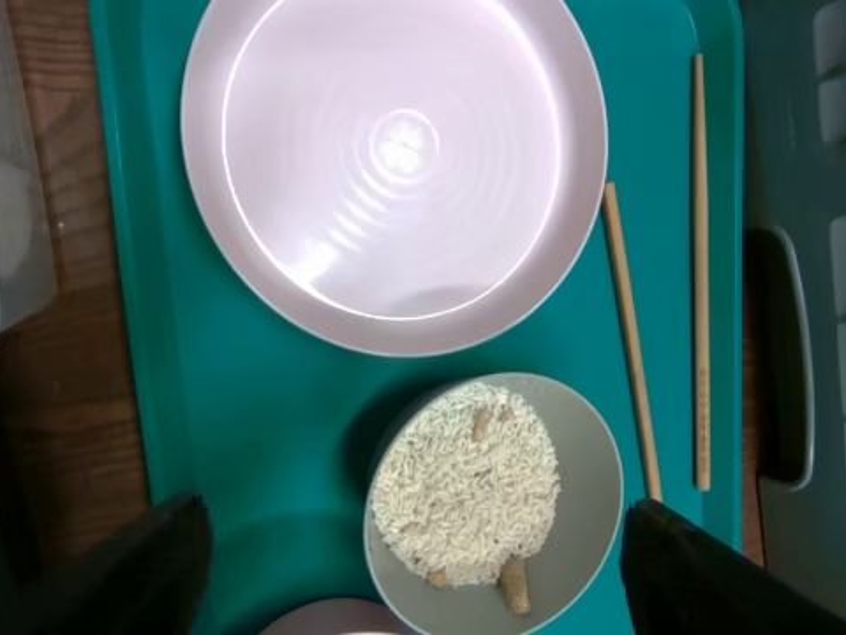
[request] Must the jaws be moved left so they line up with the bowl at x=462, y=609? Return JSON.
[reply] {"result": false}
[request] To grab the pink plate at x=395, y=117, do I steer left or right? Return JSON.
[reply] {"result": "left"}
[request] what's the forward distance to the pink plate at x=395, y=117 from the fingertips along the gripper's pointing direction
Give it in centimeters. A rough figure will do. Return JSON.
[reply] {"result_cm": 20}
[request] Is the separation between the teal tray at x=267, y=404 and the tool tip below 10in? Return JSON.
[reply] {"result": true}
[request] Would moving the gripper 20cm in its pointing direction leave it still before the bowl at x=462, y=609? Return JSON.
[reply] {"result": false}
